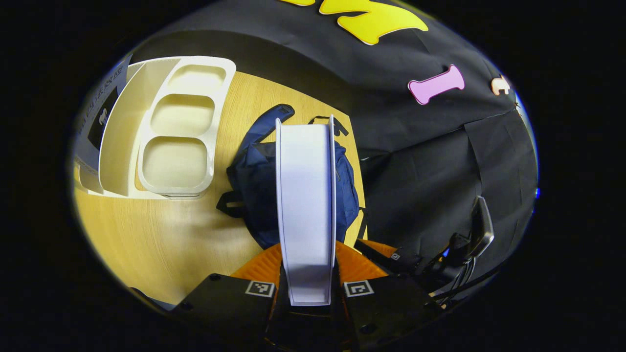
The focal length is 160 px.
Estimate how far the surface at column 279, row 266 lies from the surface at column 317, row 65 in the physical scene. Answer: approximately 54.0 centimetres
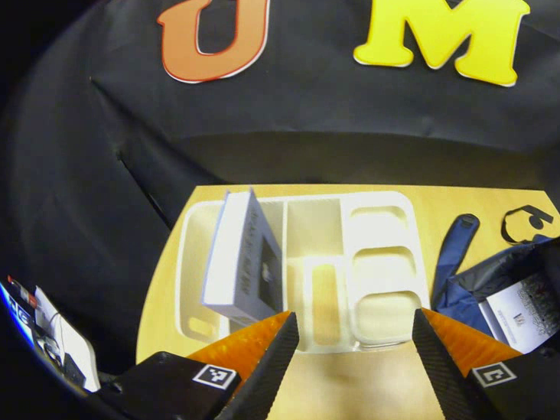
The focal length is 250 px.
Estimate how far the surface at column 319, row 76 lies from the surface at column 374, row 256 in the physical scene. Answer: approximately 40.1 centimetres
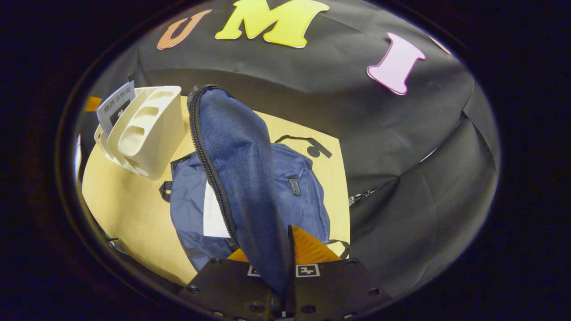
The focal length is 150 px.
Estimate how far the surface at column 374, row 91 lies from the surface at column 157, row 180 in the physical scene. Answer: approximately 76.9 centimetres
